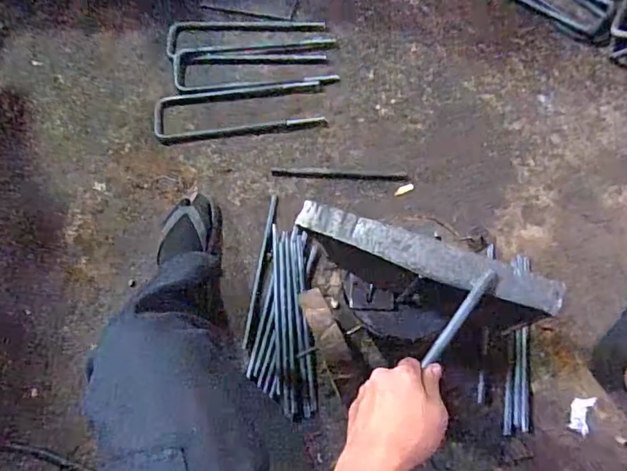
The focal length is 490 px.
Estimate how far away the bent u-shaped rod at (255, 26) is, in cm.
114.6
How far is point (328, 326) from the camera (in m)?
0.706
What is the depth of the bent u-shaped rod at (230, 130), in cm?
106.7
